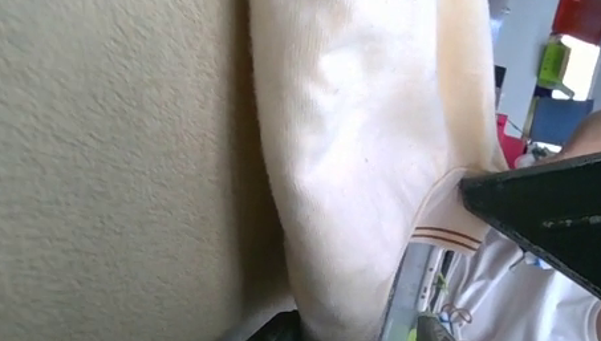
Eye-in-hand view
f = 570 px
camera to pixel (179, 165) distance pls
(Unit: millimetres) -> 95
Distance from camera: which is greater, pixel (66, 337) or pixel (491, 336)? -> pixel (491, 336)
Let me check the distance from pixel (76, 331) to pixel (179, 165). (Unit: millimetres) -> 29
